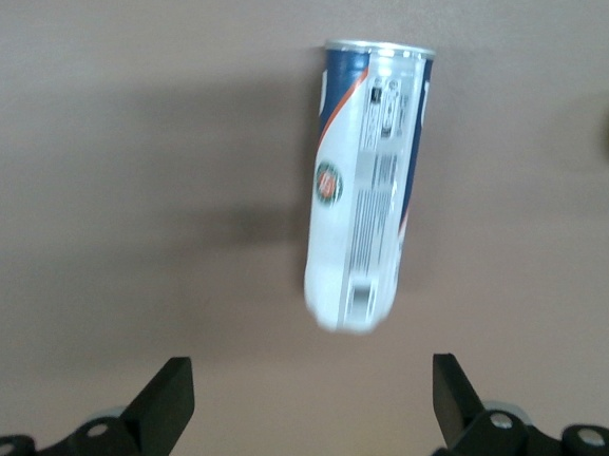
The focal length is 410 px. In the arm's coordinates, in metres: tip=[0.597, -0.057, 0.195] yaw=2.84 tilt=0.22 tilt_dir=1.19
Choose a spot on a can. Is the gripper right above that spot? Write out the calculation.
Can: at (374, 81)
Going straight down, the gripper lands at: (325, 239)
Error right in the image ≈ 0.031 m
Error up in the image ≈ 0.104 m
Image right, in the arm's axes = (cos(yaw), sin(yaw)) = (cos(2.84), sin(2.84)) = (-0.955, 0.297)
Image up, in the arm's axes = (-sin(yaw), cos(yaw)) = (-0.297, -0.955)
Move = error right * image right + error up * image up = 0.031 * (-0.955, 0.297) + 0.104 * (-0.297, -0.955) = (-0.060, -0.090) m
Target = tip + move = (0.597, -0.057) + (-0.060, -0.090) = (0.537, -0.147) m
Length of the move = sqrt((-0.060)^2 + (-0.090)^2) = 0.108 m
Lined up (within 0.02 m)? 0.108 >= 0.02, so no
